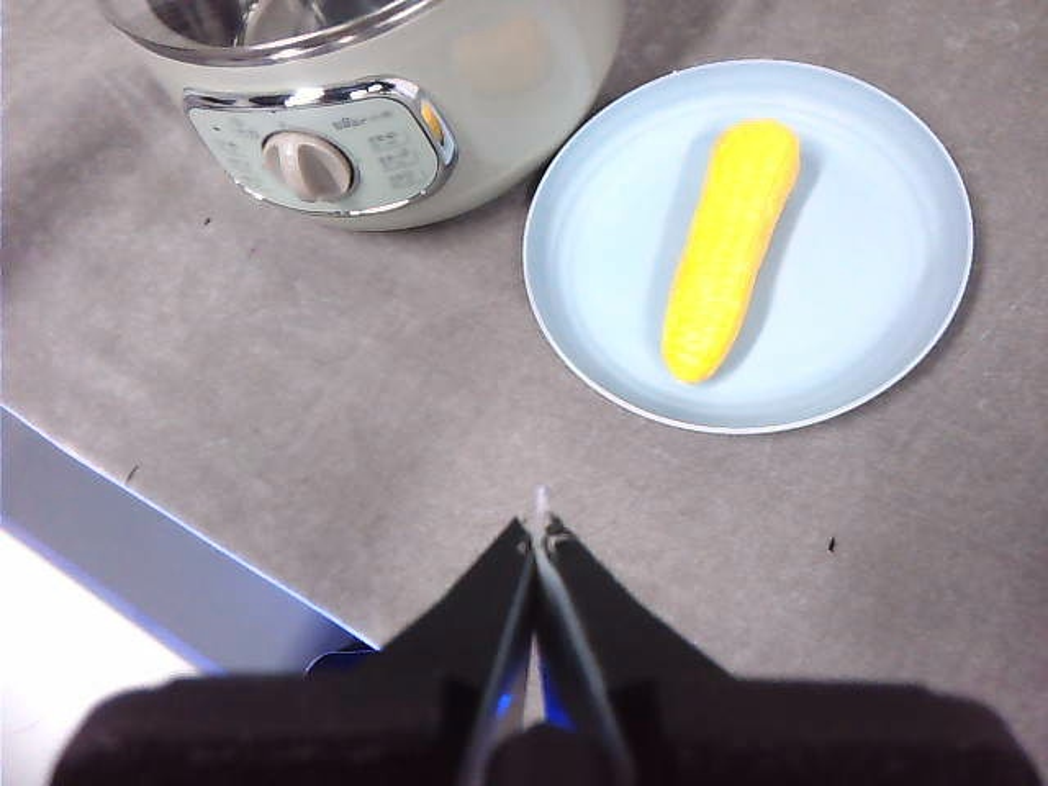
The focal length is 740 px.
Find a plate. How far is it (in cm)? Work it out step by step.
Location: (885, 279)
Edge pixels: (523, 247), (973, 247)
Apparent size = 973 - 523 = 450 px
Actual size ≈ 20.3 cm
Depth = focal length · actual size / apparent size = 740 · 20.3 / 450 = 33.4 cm
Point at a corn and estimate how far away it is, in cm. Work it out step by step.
Location: (729, 244)
Edge pixels: (682, 380), (769, 120)
Apparent size = √((769 - 682)² + (380 - 120)²) = 274 px
Actual size ≈ 13.1 cm
Depth = focal length · actual size / apparent size = 740 · 13.1 / 274 = 35.4 cm
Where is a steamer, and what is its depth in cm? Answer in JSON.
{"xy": [362, 115], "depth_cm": 31.3}
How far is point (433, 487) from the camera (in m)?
0.359
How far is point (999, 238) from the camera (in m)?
0.346
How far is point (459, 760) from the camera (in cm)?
6.5
